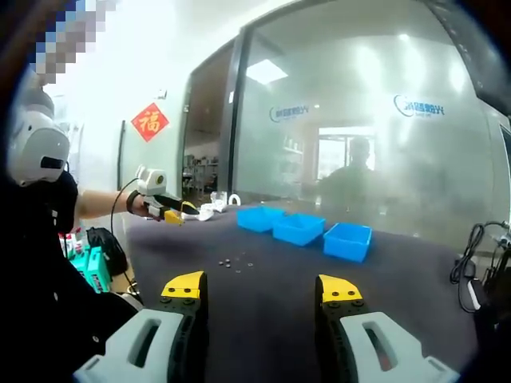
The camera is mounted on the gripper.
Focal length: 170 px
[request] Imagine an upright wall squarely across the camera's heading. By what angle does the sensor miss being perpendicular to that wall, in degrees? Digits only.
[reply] 84
